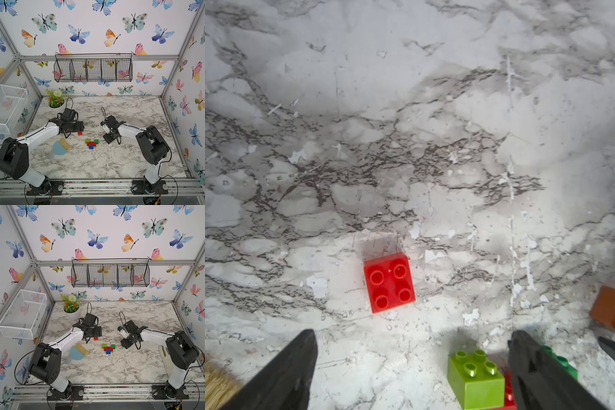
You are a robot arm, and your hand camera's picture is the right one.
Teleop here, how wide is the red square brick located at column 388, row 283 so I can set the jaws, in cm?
Best guess: 3.1 cm.

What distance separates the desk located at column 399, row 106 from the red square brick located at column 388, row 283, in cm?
About 12.8 cm, straight-line.

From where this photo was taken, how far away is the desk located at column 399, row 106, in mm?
It's roughly 183 mm from the lens.

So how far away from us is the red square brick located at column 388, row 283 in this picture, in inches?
The depth is 6.3 in.

